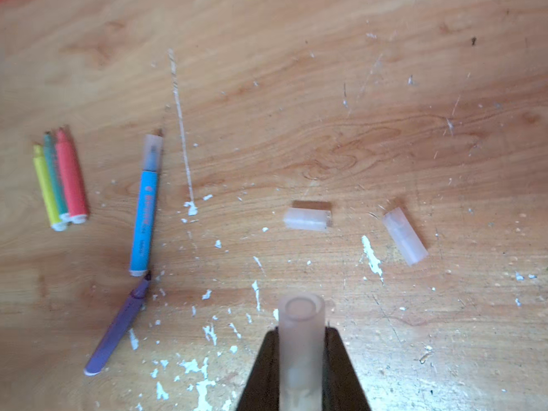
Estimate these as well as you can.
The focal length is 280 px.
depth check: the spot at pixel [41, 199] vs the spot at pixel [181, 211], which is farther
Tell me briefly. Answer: I'd go with the spot at pixel [41, 199].
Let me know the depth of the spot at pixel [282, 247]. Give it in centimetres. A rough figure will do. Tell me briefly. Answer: Estimated at 24 centimetres.
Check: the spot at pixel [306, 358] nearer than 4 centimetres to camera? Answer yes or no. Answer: no
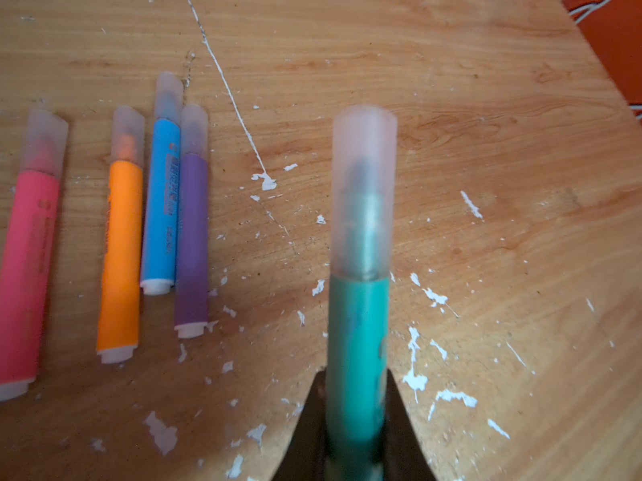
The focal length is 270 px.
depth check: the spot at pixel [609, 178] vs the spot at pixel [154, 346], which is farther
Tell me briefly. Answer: I'd go with the spot at pixel [609, 178].
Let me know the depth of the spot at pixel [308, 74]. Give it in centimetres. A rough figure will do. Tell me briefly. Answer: Estimated at 23 centimetres.
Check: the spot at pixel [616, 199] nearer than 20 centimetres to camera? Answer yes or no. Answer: no
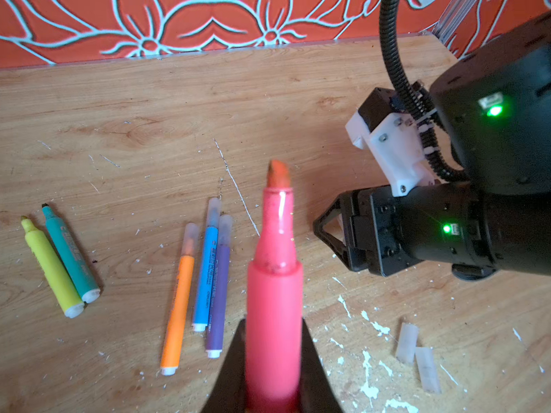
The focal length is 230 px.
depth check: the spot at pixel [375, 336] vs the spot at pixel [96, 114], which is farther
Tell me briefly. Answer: I'd go with the spot at pixel [96, 114].
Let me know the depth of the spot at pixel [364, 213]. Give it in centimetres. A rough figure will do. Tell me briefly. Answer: Estimated at 19 centimetres.
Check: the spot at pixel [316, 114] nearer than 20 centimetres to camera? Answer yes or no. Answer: no
